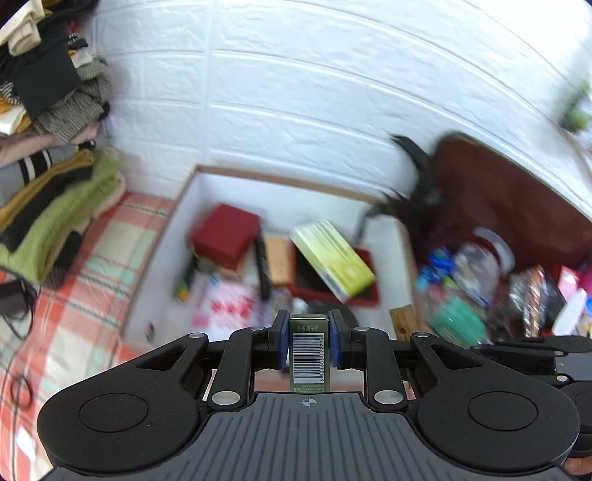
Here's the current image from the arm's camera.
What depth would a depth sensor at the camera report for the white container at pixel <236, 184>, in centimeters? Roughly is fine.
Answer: 38
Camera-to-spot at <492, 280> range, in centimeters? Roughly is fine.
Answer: 39
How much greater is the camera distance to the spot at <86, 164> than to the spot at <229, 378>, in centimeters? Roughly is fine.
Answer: 25
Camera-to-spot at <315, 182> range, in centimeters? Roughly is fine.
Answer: 38
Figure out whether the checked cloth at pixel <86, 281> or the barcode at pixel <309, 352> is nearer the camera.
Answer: barcode
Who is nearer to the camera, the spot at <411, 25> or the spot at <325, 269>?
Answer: spot at <411, 25>
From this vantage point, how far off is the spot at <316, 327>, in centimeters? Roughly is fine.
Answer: 12
